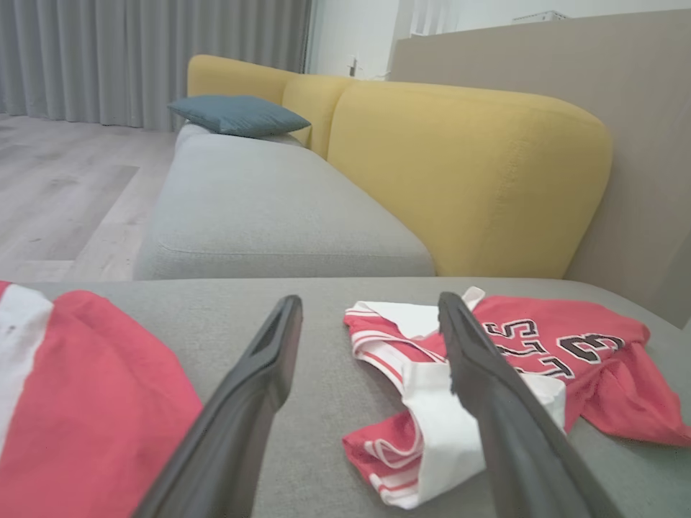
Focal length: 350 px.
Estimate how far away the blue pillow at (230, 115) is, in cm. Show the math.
Real size ≈ 56.7 cm
Edge pixels: (177, 115), (301, 117)
Size in pixels = √((301 − 177)² + (117 − 115)²) = 124 px
Distance from the camera = focal length × real size ÷ size in pixels = 350 × 56.7 ÷ 124 = 160.0 cm
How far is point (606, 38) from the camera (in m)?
0.772
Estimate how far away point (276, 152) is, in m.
1.285
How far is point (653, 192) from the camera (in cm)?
69.5
